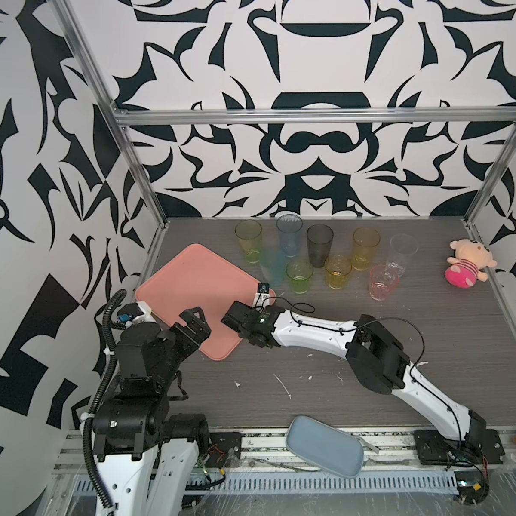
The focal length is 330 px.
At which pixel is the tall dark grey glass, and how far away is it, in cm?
(320, 237), 102.2 cm
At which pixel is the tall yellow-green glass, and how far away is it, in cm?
(248, 231), 101.5 cm
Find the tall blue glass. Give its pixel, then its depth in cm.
(289, 225), 106.6 cm
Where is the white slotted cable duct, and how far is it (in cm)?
(370, 479), 71.9 cm
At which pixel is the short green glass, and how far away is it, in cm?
(298, 271), 106.0 cm
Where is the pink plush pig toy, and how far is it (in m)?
(471, 260), 1.040 m
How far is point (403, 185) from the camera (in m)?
1.191
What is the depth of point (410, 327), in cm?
58.4
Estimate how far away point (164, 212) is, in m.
1.272
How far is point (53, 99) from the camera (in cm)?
74.6
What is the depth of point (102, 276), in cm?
93.4
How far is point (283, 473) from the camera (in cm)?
72.4
